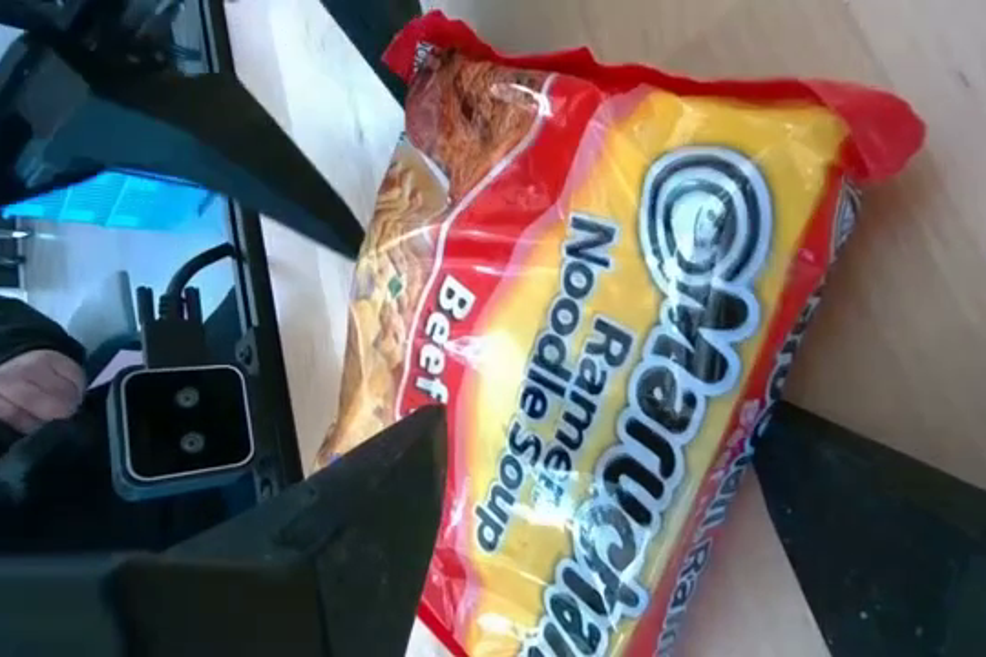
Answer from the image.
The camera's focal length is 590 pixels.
The distance separating the packet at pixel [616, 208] from the fingertips is 1.6 inches.
